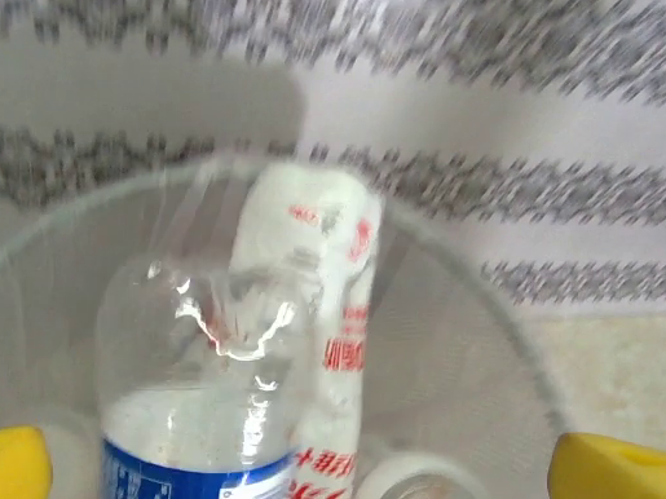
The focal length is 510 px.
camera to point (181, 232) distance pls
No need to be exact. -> about 274mm
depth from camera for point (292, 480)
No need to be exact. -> about 208mm
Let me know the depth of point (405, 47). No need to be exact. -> about 342mm
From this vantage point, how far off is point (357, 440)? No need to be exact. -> about 222mm
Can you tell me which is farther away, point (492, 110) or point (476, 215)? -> point (476, 215)
